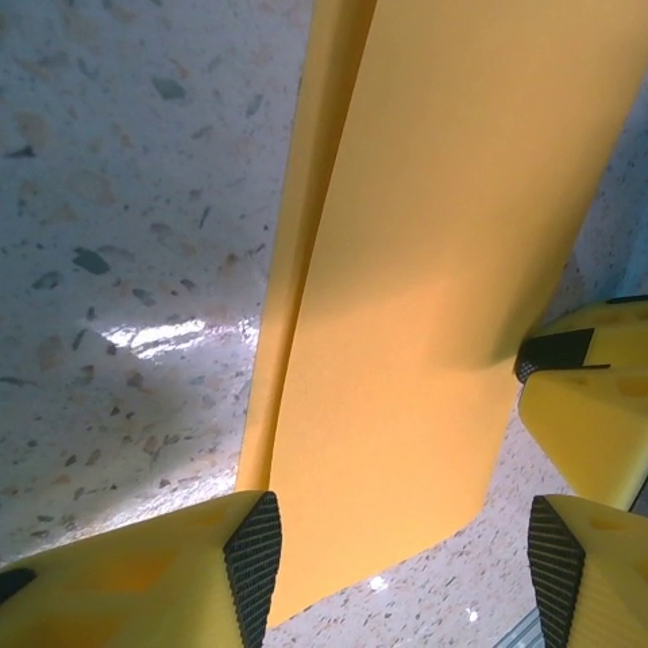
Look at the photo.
How far in front of the end effector tip, along its axis, is the orange-yellow paper sheet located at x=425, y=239 (m)? Answer in JSON.
Answer: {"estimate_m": 0.044}
What side-to-side motion aligns the claw with the orange-yellow paper sheet (m)? Answer in JSON. Positive means left.
Answer: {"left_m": -0.004}
